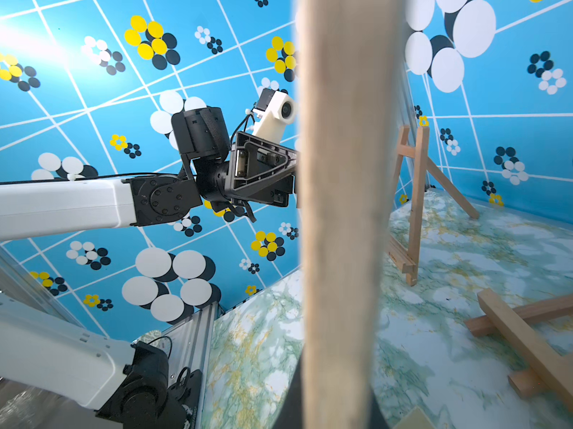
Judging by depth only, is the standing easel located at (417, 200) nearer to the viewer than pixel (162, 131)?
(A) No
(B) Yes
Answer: (B) Yes
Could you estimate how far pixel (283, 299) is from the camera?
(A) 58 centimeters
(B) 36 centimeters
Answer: (A) 58 centimeters
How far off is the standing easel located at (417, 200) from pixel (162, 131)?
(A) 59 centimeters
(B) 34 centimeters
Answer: (A) 59 centimeters
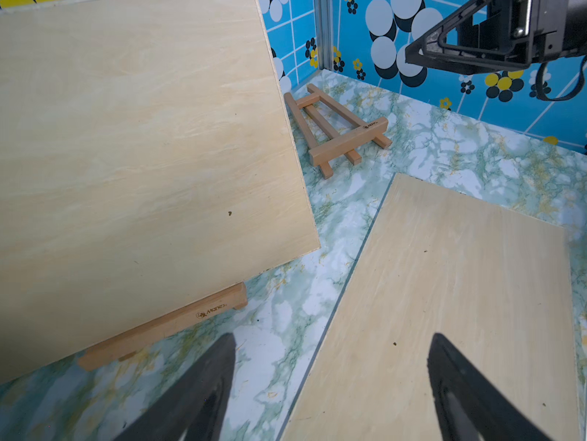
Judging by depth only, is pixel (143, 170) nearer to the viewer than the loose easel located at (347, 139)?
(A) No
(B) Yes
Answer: (B) Yes
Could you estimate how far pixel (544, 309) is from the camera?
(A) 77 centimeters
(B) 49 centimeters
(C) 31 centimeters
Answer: (C) 31 centimeters
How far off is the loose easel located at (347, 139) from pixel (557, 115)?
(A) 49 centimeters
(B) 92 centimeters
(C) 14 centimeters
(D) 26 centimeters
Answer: (A) 49 centimeters
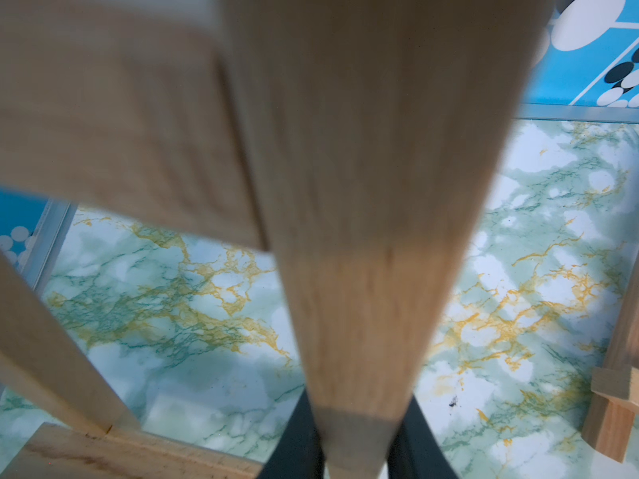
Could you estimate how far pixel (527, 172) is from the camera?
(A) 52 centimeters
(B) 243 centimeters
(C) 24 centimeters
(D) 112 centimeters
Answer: (C) 24 centimeters
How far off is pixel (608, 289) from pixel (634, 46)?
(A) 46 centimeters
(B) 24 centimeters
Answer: (B) 24 centimeters
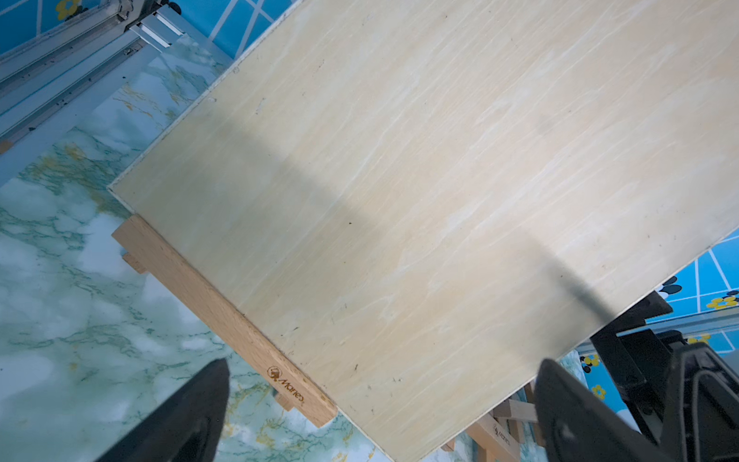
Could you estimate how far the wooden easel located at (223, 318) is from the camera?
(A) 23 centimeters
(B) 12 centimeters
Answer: (A) 23 centimeters
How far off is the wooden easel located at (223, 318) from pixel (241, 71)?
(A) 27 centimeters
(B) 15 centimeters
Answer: (B) 15 centimeters
